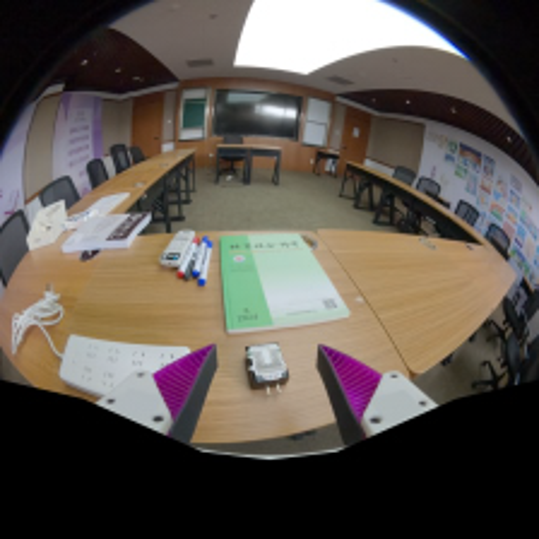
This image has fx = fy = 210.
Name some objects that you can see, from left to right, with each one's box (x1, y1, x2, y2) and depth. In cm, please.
- black office chair: [111, 144, 130, 173], 179.5 cm
- black office chair: [130, 147, 147, 164], 237.5 cm
- wooden door: [132, 94, 164, 156], 353.8 cm
- white remote control: [159, 229, 195, 267], 39.8 cm
- large black screen: [214, 89, 301, 140], 417.6 cm
- green book: [219, 233, 349, 332], 39.5 cm
- wooden door: [337, 106, 371, 176], 497.7 cm
- black office chair: [373, 166, 416, 224], 344.3 cm
- black office chair: [397, 176, 440, 233], 242.0 cm

